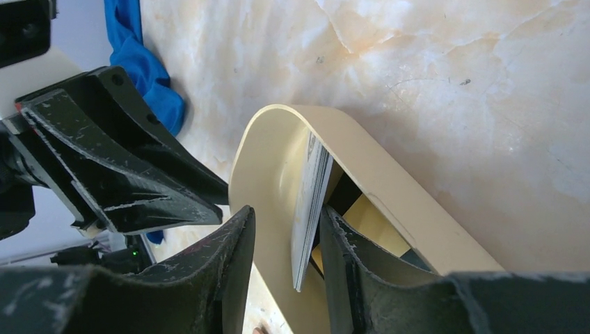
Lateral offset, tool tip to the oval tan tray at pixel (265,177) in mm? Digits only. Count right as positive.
-16
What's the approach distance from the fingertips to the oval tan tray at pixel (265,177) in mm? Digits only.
44
